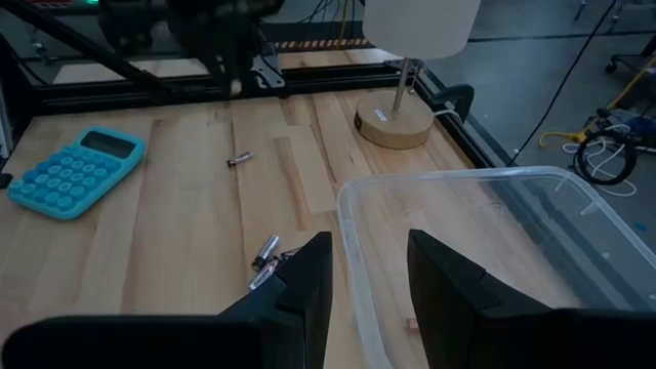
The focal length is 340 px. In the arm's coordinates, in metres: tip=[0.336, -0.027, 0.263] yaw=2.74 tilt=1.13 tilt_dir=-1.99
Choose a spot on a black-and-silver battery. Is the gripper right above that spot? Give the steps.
Black-and-silver battery: at (272, 242)
Where the gripper would land: below the image
Offset right in the image ≈ -0.075 m
Offset up in the image ≈ 0.178 m
Image right, in the arm's axes = (cos(yaw), sin(yaw)) = (cos(2.74), sin(2.74)) = (-0.920, 0.391)
Image up, in the arm's axes = (-sin(yaw), cos(yaw)) = (-0.391, -0.920)
Move = offset right × image right + offset up × image up = -0.075 × (-0.920, 0.391) + 0.178 × (-0.391, -0.920) = (-0.001, -0.193) m
Goal = tip + move = (0.336, -0.027) + (-0.001, -0.193) = (0.335, -0.220) m
Distance to move = √((-0.001)² + (-0.193)²) = 0.193 m
Lined up (within 0.02 m)? 0.193 ≥ 0.02, so no
